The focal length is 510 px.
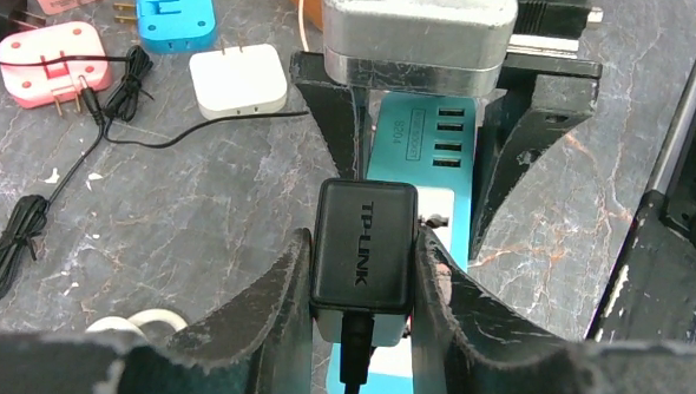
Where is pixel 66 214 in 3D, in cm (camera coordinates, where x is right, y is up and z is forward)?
(-17.7, -1.0, 32.9)

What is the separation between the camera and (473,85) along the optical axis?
11.5 centimetres

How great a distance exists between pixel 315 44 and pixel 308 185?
128 millimetres

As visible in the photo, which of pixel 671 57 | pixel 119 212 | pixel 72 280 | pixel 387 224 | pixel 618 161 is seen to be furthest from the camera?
pixel 671 57

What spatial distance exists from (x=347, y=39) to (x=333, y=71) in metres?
0.012

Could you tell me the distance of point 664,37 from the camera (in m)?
0.481

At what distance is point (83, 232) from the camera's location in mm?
326

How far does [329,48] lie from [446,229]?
11.9 cm

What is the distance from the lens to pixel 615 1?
1.614ft

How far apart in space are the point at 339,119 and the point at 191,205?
0.185 m

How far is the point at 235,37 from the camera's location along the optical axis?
40.5cm

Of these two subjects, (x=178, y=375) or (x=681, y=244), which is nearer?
(x=178, y=375)

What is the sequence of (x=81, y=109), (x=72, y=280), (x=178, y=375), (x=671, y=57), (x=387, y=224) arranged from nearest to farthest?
(x=178, y=375), (x=387, y=224), (x=72, y=280), (x=81, y=109), (x=671, y=57)

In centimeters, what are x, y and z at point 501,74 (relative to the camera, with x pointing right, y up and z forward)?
(5.0, 3.9, 16.1)

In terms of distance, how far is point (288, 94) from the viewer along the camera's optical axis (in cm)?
39.0

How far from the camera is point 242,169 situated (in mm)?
359

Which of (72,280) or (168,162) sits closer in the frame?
(72,280)

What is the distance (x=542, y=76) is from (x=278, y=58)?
0.923 ft

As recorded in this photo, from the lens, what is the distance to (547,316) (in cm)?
34.4

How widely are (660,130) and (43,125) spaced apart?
485 mm

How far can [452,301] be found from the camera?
9.2cm

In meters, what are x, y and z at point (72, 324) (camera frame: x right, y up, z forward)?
(-0.159, -0.074, 0.303)

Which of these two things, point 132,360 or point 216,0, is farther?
point 216,0
